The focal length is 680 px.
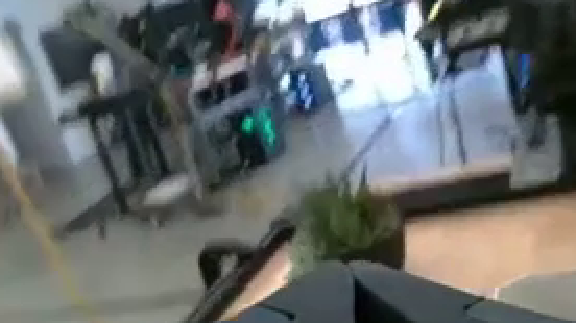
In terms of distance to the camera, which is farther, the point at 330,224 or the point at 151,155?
the point at 151,155

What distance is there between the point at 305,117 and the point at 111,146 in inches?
54.34

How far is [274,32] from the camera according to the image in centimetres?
480.8

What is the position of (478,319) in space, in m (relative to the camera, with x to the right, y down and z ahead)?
(0.021, 0.018, 0.075)

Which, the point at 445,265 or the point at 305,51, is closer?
the point at 445,265

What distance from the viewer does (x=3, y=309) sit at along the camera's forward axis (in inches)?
151.70

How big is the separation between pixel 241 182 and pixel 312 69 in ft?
3.067

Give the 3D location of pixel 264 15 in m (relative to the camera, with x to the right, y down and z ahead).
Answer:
(-0.172, -1.036, 4.814)

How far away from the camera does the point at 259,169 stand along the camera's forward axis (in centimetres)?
473.9

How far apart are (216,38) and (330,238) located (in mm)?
4387

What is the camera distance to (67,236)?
4.981 m

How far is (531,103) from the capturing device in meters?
0.706

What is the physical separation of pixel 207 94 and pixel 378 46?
48.39 inches

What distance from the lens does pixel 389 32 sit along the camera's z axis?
455.1 cm

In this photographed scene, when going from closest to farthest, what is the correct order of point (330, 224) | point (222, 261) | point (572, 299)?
point (572, 299), point (330, 224), point (222, 261)

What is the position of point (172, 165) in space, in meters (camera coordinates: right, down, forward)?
(-0.818, 0.029, 4.766)

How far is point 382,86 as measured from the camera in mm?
4668

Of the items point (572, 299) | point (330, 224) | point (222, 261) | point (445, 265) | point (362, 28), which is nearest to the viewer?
point (572, 299)

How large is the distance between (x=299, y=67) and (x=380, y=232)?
13.954ft

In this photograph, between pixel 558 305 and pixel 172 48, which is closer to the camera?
pixel 558 305

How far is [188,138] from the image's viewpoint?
467.0 cm

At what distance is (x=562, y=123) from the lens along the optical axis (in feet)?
2.336

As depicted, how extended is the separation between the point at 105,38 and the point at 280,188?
1.527 meters
